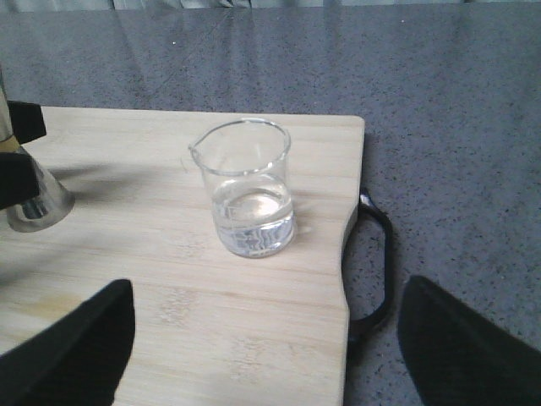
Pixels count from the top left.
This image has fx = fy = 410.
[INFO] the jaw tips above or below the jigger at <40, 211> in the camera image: below
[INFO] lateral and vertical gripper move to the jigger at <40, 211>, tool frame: left by 141 mm and down by 29 mm
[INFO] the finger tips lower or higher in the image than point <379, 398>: higher
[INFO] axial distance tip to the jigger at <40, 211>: 138 mm
